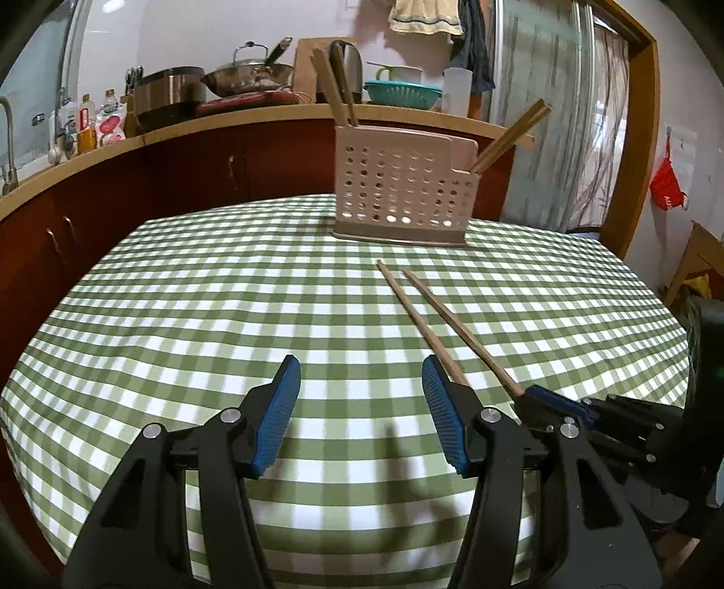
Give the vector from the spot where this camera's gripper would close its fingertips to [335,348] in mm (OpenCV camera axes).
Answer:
(-20, 8, 80)

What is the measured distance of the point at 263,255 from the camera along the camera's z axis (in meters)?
0.320

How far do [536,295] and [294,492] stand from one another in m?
0.312

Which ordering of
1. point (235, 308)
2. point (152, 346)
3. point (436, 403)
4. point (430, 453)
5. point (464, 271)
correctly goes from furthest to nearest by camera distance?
point (464, 271) > point (235, 308) > point (152, 346) > point (430, 453) > point (436, 403)

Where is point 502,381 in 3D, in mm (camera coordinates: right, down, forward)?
(106, 67, 185)

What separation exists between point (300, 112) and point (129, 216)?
1.892 feet

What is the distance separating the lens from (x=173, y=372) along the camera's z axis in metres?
0.173

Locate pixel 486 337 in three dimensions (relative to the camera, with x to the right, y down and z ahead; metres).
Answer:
(0.110, 0.040, 0.227)

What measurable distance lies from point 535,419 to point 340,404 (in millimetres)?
130

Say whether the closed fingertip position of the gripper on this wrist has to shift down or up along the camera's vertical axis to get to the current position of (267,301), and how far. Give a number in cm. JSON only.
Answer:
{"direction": "up", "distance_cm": 2.6}

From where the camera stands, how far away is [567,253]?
404 millimetres

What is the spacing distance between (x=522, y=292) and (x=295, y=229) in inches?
12.39

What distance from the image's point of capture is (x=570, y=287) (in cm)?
30.5

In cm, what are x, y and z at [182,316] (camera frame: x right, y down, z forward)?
(-16.8, 2.3, 22.2)

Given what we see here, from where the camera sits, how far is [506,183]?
0.680 m

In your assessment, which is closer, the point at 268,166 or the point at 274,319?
the point at 274,319

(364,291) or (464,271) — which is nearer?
(364,291)

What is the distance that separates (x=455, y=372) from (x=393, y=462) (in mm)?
82

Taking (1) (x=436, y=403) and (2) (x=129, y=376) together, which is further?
(2) (x=129, y=376)

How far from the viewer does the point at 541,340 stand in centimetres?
22.4

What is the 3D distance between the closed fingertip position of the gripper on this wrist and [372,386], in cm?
6.1

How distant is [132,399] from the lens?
0.144 m

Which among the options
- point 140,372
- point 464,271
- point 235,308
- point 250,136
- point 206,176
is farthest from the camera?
point 206,176

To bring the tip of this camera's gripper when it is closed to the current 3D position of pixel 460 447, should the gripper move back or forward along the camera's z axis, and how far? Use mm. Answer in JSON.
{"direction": "back", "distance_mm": 63}

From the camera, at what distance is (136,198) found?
23.69 inches

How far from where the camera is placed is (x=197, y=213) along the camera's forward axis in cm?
45.6

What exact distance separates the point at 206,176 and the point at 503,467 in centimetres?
85.7
